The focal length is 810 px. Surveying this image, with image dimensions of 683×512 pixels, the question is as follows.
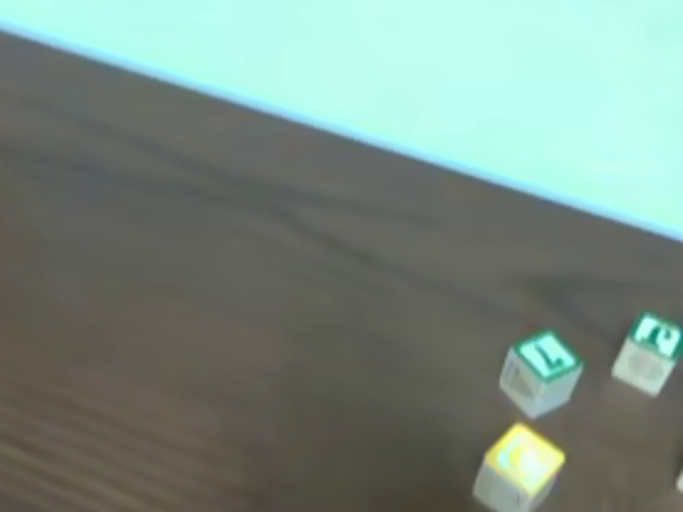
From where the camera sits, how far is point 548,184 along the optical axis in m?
0.58

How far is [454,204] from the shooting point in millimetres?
563

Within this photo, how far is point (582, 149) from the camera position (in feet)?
1.81

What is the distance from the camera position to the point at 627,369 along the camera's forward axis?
44.1 centimetres

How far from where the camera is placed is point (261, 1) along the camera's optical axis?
582 mm

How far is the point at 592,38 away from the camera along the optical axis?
1.658 feet

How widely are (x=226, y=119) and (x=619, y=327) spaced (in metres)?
0.32

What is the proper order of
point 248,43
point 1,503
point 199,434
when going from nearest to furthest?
1. point 1,503
2. point 199,434
3. point 248,43

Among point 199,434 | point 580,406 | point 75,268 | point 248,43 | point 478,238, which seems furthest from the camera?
point 248,43

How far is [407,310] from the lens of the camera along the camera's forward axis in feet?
1.57

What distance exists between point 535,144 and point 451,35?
0.09 metres

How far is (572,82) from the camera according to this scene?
1.726 ft

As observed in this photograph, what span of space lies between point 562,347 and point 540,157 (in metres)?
0.19

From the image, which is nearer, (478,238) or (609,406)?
(609,406)

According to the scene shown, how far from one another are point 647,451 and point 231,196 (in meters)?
0.31

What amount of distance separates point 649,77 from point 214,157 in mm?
296

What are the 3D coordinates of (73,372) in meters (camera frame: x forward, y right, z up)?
(0.424, -0.134, -0.060)

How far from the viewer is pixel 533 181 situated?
0.58 meters

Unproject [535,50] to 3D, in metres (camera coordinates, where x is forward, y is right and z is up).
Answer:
(0.524, 0.127, 0.133)

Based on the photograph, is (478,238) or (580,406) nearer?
(580,406)

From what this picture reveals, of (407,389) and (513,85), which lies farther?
(513,85)

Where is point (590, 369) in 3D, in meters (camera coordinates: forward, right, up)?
(0.452, 0.145, -0.066)

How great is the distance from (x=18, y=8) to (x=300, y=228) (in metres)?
0.31
